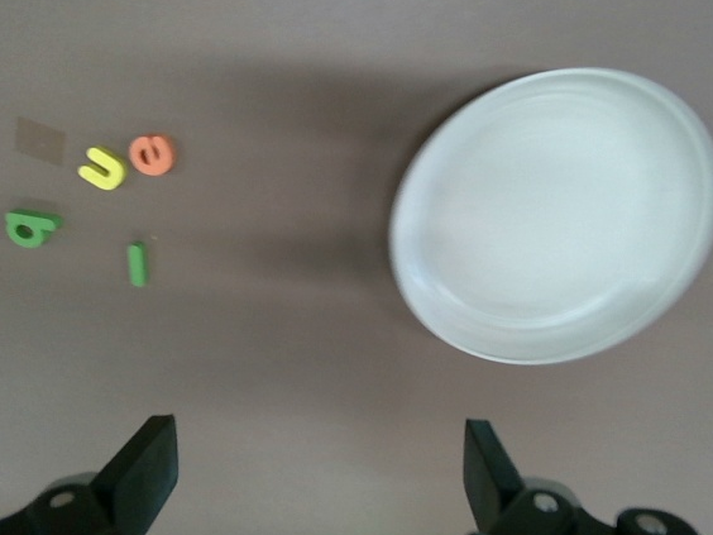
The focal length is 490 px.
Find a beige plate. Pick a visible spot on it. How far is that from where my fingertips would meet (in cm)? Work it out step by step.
Where the fingertips would meet: at (324, 429), depth ≈ 16.4 cm
Beige plate: at (558, 215), depth ≈ 31.9 cm
Forward = object depth - fingertip depth = 31.9 - 16.4 = 15.5 cm
Right of the fingertips ≈ 14.2 cm
Down from the fingertips ≈ -8.3 cm
Straight-line distance = sqrt(forward^2 + right^2 + down^2) = sqrt(15.5^2 + 14.2^2 + (-8.3)^2) = 22.6 cm
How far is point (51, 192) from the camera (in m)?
0.324
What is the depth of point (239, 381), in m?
0.387
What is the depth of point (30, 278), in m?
0.352
